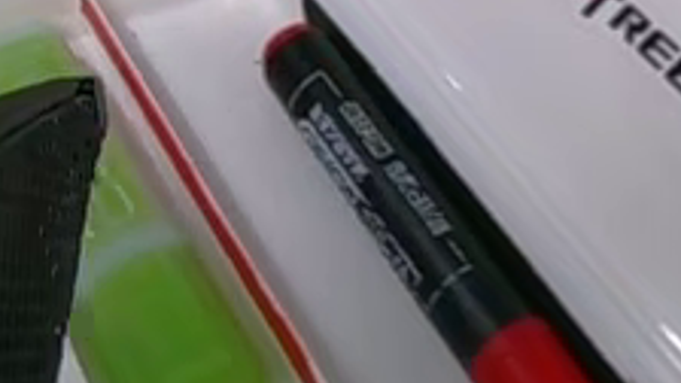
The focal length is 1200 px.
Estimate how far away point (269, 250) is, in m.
0.240
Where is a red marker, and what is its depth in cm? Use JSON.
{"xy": [506, 348], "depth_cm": 20.7}
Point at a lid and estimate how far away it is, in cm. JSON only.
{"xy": [633, 7], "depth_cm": 21.9}
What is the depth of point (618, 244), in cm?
21.8
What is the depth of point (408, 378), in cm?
22.1
